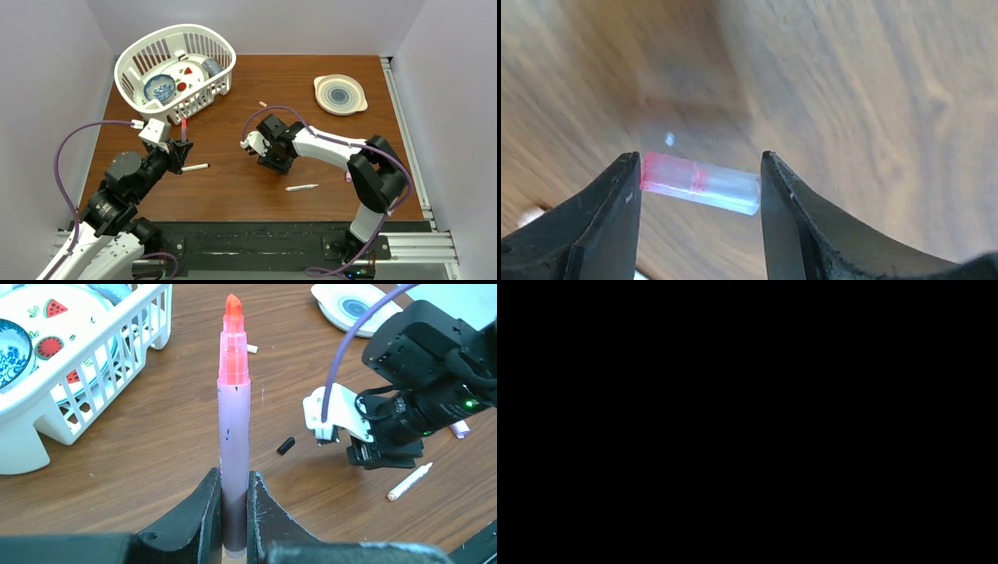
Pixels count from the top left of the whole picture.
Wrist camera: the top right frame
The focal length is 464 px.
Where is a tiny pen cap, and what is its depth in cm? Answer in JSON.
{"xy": [708, 183], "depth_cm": 14.4}
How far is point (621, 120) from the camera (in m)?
0.154
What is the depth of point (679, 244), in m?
0.199
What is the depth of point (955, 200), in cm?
20.5
